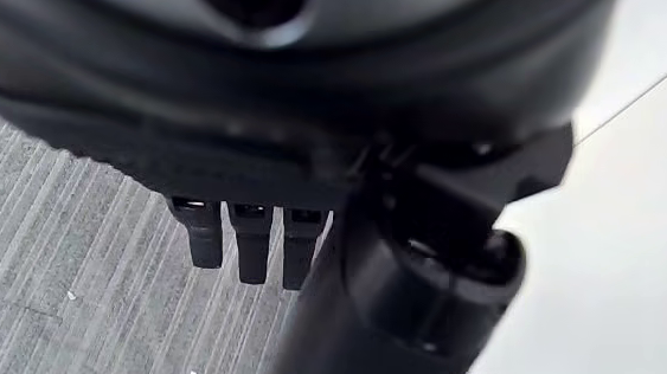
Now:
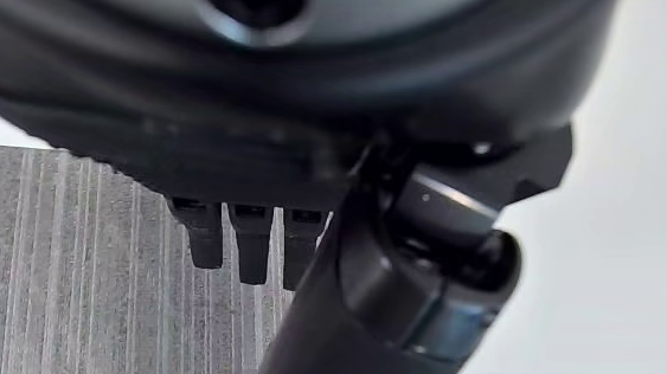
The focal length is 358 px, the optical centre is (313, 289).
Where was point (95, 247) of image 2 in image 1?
hidden
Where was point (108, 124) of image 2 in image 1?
on the gripper
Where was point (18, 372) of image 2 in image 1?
[85, 289]
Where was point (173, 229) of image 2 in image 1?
hidden
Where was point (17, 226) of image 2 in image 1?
hidden
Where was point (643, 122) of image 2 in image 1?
out of view
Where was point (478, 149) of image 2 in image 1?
on the gripper
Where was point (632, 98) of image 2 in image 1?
out of view
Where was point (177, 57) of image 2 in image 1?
on the gripper
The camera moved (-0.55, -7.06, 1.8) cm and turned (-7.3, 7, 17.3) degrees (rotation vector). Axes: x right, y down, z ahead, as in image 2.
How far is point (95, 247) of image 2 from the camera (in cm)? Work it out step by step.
In image 1: hidden, so can't triangulate
Depth ≈ 56.4 cm
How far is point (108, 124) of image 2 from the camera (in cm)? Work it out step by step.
In image 1: it moves with the camera, so can't triangulate
Depth ≈ 5.2 cm
